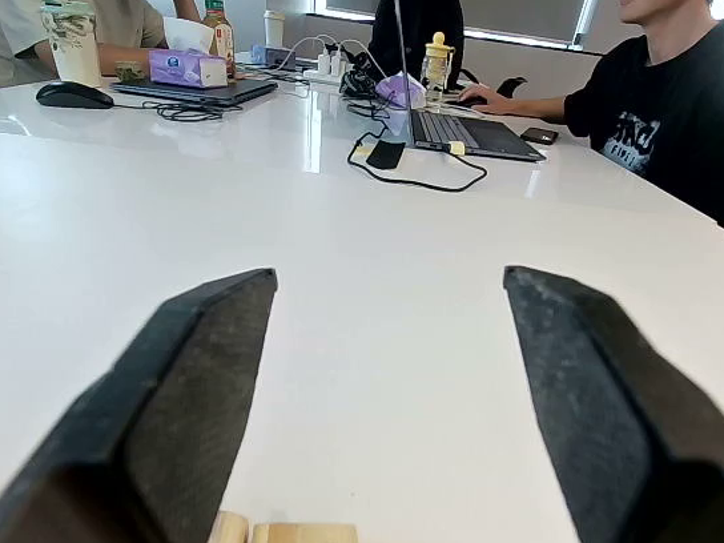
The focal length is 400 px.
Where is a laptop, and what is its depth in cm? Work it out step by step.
Location: (245, 91)
Edge pixels: (129, 93), (268, 93)
Size in the image = 268 − 129 = 139 px
True size ≈ 27.9 cm
Distance from the camera = focal length × true size ÷ size in the image = 400 × 27.9 ÷ 139 = 80.3 cm
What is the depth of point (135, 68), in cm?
85.2
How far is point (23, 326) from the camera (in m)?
0.228
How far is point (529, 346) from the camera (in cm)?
8.8
